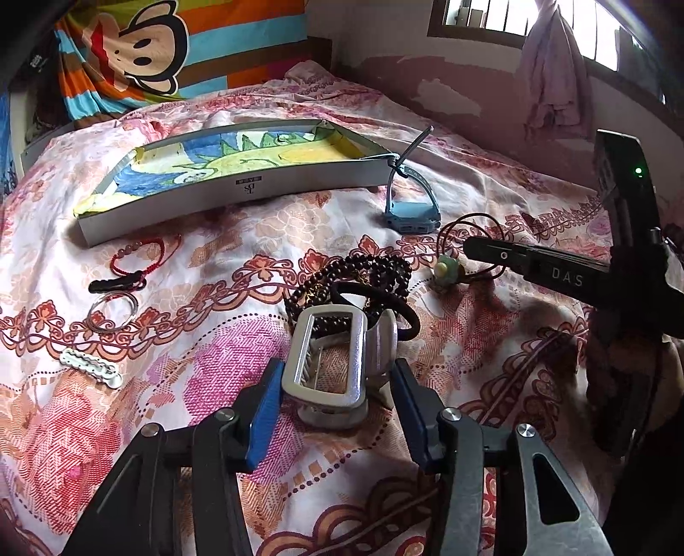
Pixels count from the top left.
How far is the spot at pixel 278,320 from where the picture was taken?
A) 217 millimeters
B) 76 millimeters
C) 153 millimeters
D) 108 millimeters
C) 153 millimeters
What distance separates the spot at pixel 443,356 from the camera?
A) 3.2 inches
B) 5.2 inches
B) 5.2 inches
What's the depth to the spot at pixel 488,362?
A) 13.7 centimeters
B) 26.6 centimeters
A) 13.7 centimeters
